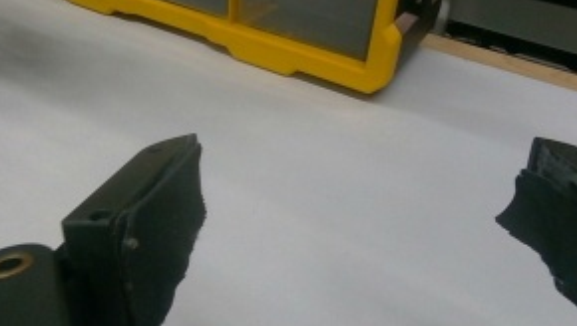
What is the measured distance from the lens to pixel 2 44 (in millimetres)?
340

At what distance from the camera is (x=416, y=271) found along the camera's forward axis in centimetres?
19.8

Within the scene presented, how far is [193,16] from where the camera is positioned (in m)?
0.35

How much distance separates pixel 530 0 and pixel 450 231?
5.213ft

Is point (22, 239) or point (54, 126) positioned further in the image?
point (54, 126)

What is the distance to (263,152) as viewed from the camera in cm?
25.9

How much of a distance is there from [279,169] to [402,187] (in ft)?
0.23

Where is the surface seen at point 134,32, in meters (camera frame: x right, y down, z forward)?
(-0.133, -0.113, 0.376)

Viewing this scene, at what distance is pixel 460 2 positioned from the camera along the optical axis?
1583 millimetres

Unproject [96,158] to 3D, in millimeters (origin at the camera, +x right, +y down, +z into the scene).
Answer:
(-105, -3, 245)

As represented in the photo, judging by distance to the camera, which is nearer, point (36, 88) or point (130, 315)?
point (130, 315)

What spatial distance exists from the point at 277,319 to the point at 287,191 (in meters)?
0.07

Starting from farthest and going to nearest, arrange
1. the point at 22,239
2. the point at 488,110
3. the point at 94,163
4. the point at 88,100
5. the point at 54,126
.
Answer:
the point at 488,110 > the point at 88,100 > the point at 54,126 > the point at 94,163 > the point at 22,239

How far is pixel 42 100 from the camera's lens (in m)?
0.29

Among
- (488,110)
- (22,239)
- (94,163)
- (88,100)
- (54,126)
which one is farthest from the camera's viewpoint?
(488,110)

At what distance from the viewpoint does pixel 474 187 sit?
0.25 m

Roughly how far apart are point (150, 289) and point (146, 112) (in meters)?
0.23

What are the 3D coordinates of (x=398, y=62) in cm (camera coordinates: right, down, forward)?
(8.6, -7.8, 32.7)

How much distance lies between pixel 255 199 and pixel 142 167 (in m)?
0.15

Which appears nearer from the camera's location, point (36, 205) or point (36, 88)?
point (36, 205)

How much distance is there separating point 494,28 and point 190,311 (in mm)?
1715

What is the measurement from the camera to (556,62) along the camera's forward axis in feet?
4.99

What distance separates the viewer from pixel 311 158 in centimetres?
25.9
